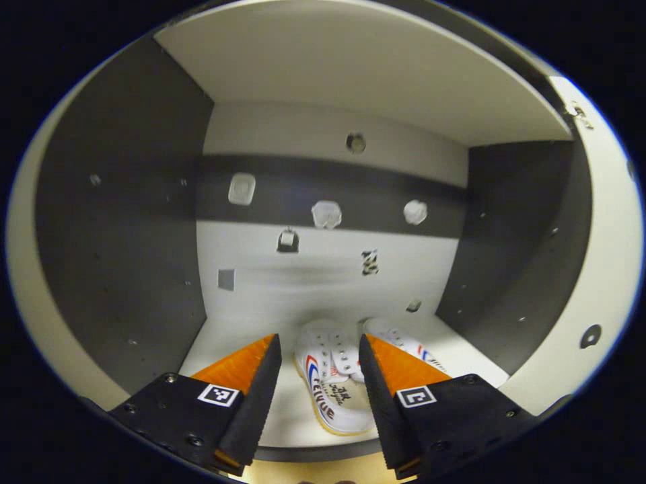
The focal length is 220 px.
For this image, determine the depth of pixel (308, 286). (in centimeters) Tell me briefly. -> Approximately 36.2 cm.
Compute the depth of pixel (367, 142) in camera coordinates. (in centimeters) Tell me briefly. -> That's 31.6 cm.
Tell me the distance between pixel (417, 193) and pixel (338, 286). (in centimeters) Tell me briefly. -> roughly 23.9 cm
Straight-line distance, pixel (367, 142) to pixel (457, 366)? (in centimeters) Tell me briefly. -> Somewhere around 46.1 cm.
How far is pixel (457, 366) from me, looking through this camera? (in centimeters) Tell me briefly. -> Approximately 25.6 cm.
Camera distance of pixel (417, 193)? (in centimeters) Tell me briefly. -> The depth is 35.4 cm.
